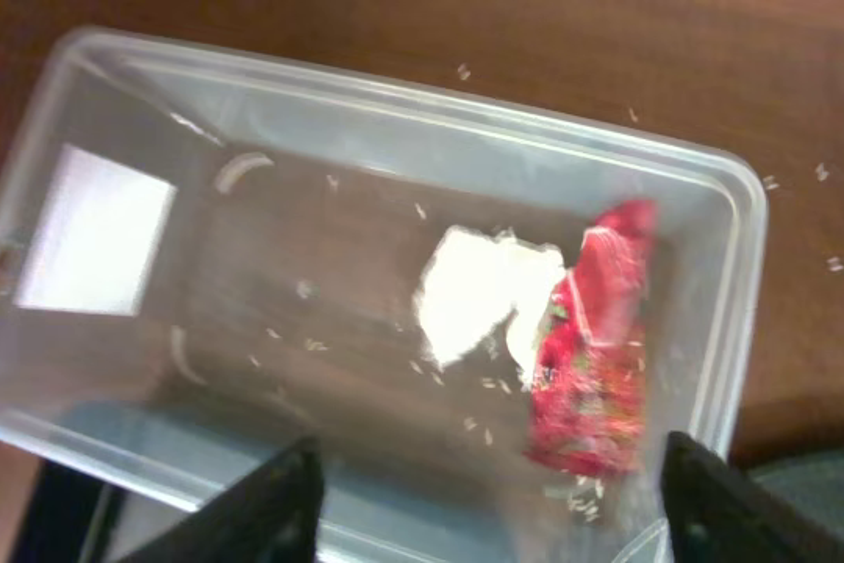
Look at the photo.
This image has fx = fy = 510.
Which one's closer to the fingers, the small red wrapper @ [597, 368] or the white sticker @ [97, 247]?

the small red wrapper

